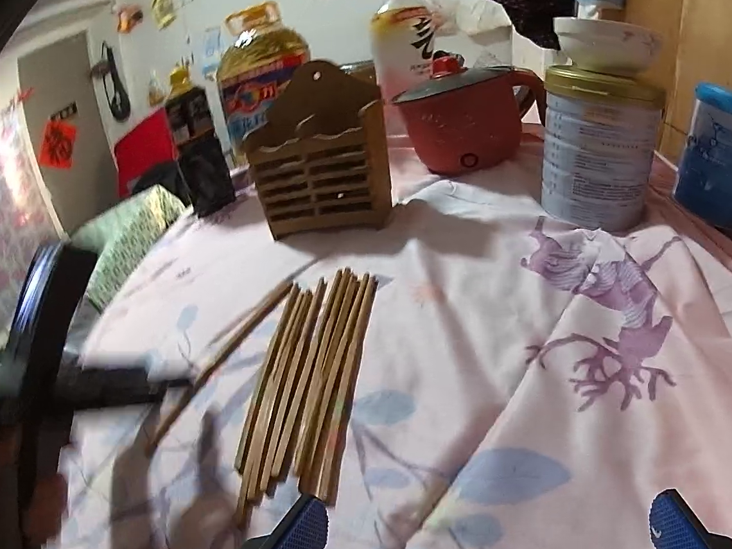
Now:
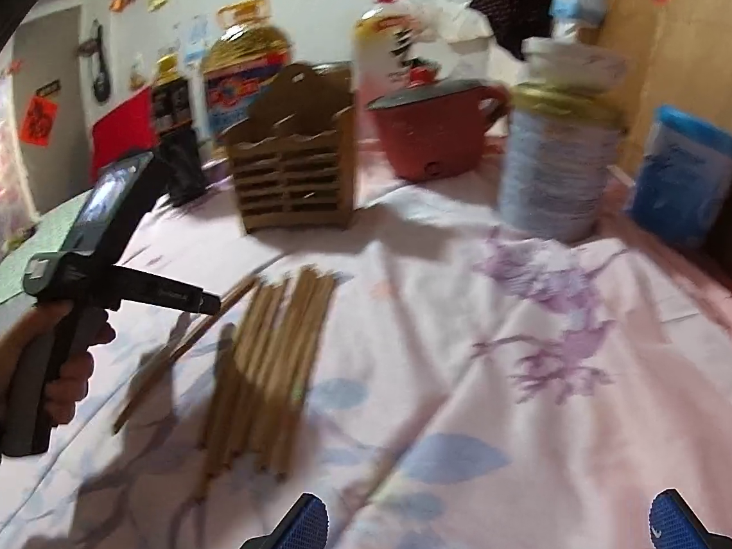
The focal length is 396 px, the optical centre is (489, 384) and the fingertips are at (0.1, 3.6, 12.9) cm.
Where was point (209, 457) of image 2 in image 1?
[247, 481]
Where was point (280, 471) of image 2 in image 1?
[324, 495]
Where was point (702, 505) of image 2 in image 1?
out of view
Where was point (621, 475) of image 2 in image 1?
[691, 486]
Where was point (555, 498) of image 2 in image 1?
[620, 515]
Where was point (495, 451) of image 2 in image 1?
[555, 465]
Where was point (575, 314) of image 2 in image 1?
[632, 310]
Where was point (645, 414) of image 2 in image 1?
[714, 418]
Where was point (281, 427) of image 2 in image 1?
[323, 447]
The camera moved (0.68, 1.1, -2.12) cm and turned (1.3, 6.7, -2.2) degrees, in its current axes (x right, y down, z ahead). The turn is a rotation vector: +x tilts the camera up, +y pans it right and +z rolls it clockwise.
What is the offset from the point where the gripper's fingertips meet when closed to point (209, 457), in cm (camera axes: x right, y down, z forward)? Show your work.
Match in image 1: (247, 481)
Lens distortion: too large to triangulate
Estimated depth ≈ 21.2 cm
Right of the camera ≈ -18.7 cm
Down from the camera ≈ 4.9 cm
Offset = (right, down, depth) - fingertips = (-18.7, 4.9, 21.2) - (0.1, 3.6, 12.9) = (-18.8, 1.3, 8.3) cm
Between the fingers? no
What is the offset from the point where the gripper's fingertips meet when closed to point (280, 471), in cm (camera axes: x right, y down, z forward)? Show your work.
Match in image 1: (324, 495)
Lens distortion: noticeable, but triangulation still works here
Without the rotation = (324, 495) rotated by (-1.3, -6.7, 2.2) degrees = (261, 504)
Disparity in y = 504 - 471 = 33 px
Pixels from centre = 504 - 384 = 120 px
Depth = (focal length · move down - pixels from centre · move ahead) / disparity = (396 · 1.1 - 120 · (-2.12)) / 33 = (435.6 - (-254.4)) / 33 = 690 / 33 = 20.9 cm
Right of the camera ≈ -12.5 cm
Down from the camera ≈ 5.2 cm
Offset = (right, down, depth) - fingertips = (-12.5, 5.2, 20.9) - (0.1, 3.6, 12.9) = (-12.6, 1.6, 8.0) cm
Between the fingers? no
